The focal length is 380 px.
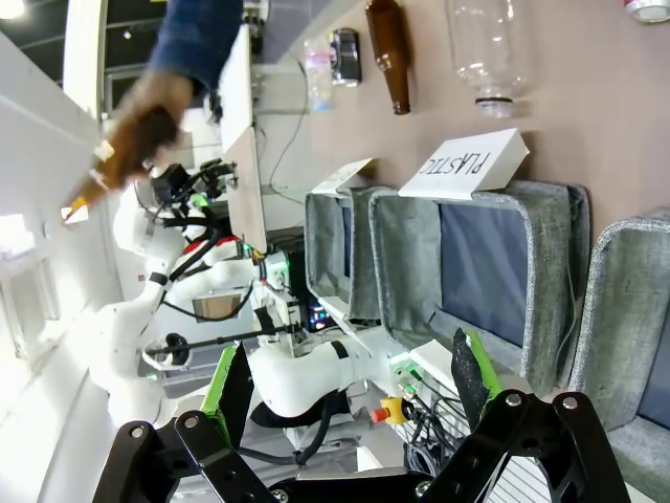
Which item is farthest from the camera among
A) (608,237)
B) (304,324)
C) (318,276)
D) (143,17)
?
(143,17)

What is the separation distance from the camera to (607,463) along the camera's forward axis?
0.217 ft

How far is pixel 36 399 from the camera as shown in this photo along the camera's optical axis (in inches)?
75.02

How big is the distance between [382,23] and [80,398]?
359.9cm

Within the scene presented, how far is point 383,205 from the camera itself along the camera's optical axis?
0.523m

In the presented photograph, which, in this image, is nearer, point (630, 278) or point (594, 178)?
point (630, 278)

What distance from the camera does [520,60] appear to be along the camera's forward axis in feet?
1.125

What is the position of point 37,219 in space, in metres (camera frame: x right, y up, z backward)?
(-2.531, 0.325, -2.553)

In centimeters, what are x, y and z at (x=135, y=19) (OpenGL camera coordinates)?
(-312.6, 374.5, -461.1)

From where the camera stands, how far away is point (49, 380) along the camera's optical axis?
2.205 meters

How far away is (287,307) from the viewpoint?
1.871 m

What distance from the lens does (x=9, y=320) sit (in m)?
1.837

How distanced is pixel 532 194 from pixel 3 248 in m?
2.863

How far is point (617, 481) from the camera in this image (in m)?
0.061

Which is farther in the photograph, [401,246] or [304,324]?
[304,324]

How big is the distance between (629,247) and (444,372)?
273mm

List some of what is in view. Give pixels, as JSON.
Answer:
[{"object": "red can", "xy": [649, 8]}]

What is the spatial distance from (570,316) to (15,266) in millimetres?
3001
